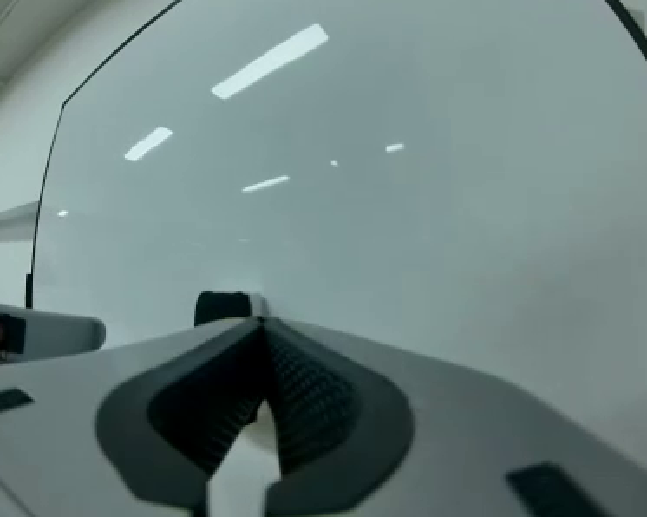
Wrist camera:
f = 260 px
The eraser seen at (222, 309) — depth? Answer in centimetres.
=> 20.7
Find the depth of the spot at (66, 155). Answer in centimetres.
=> 42.4
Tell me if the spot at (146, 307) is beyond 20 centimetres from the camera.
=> Yes.
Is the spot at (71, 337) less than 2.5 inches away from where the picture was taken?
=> No.
